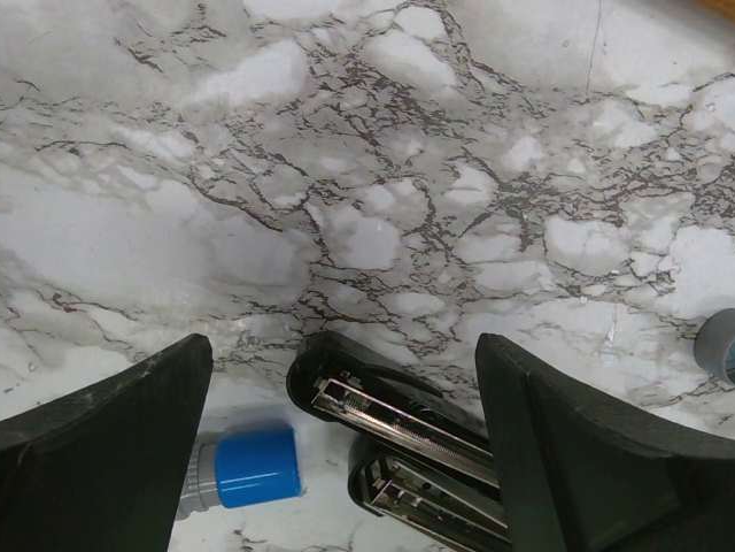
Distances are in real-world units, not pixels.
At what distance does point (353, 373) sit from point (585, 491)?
0.107 m

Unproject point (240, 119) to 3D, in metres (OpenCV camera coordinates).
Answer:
(-0.045, -0.056, 0.178)

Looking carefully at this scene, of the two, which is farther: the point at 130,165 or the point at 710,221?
the point at 710,221

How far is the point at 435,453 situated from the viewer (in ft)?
0.621

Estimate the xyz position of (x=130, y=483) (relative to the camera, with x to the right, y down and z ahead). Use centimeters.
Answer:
(-4.6, 4.0, 9.5)

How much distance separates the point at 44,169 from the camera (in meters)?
0.174

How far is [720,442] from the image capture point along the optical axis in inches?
2.81

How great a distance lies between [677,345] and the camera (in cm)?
22.6

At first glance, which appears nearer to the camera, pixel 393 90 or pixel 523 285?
pixel 393 90

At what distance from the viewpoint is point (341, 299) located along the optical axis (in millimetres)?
201

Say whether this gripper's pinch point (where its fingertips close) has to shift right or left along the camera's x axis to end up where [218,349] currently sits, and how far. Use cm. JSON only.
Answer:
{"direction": "left", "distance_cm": 5.3}

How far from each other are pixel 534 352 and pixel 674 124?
10.8 centimetres

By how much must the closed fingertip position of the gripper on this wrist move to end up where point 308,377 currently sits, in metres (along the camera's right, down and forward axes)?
(-0.015, 0.016, 0.030)

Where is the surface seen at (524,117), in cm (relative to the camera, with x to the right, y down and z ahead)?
(6.0, -6.0, 19.0)

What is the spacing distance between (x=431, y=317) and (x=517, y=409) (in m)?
0.096

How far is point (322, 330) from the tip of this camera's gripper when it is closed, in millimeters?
55

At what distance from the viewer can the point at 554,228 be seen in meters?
0.203

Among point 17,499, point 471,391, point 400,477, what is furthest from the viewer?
point 471,391

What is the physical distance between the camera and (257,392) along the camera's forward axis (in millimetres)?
207

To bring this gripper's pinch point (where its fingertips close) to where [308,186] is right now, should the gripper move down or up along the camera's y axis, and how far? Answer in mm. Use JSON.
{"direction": "up", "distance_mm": 54}

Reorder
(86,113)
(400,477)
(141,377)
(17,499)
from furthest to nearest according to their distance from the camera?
(400,477) > (86,113) > (141,377) > (17,499)

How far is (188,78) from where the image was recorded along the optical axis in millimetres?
172

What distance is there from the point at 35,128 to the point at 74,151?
14 millimetres

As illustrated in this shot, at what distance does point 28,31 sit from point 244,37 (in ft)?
0.228

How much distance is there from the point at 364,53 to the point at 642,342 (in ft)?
0.567

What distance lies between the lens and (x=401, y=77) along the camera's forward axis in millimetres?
181

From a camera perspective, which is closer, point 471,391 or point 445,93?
point 445,93
